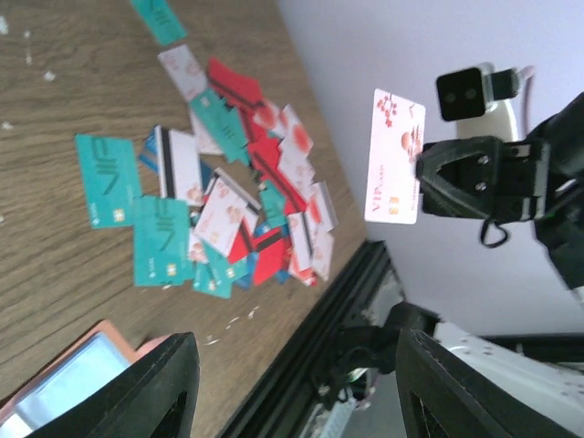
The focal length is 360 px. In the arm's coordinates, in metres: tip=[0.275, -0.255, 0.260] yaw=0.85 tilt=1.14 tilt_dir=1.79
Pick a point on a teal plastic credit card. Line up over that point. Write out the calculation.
Teal plastic credit card: at (162, 264)
Going straight down, the gripper lands at: (4, 364)
Gap right in the image ~ 0.108 m
Gap up in the image ~ 0.092 m
Image right, in the arm's axes = (cos(yaw), sin(yaw)) = (cos(0.85), sin(0.85)) = (0.660, 0.751)
Image up, in the arm's axes = (-sin(yaw), cos(yaw)) = (-0.751, 0.660)
Move = gap right * image right + gap up * image up = 0.108 * (0.660, 0.751) + 0.092 * (-0.751, 0.660) = (0.002, 0.142) m
Target = tip + move = (0.275, -0.255) + (0.002, 0.142) = (0.277, -0.113) m
Distance to move = sqrt(0.002**2 + 0.142**2) = 0.142 m
Lined up to begin with (within 0.02 m)? 0.142 >= 0.02, so no
